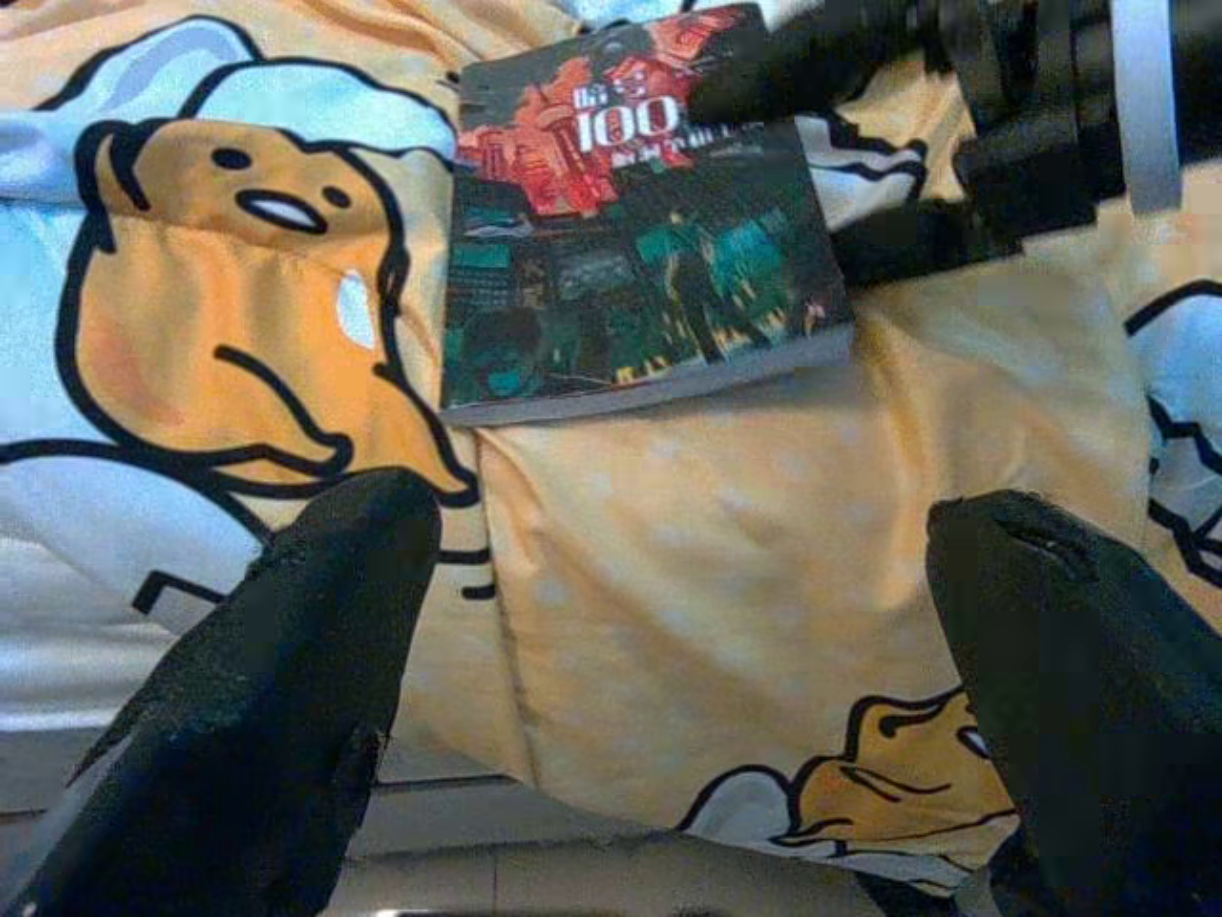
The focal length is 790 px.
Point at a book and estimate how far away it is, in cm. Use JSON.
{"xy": [642, 258], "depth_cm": 28.3}
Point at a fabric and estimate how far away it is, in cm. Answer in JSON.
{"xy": [680, 631], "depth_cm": 28.3}
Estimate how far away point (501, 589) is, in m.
0.28
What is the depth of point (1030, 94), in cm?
18.6
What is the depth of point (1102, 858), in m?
0.07
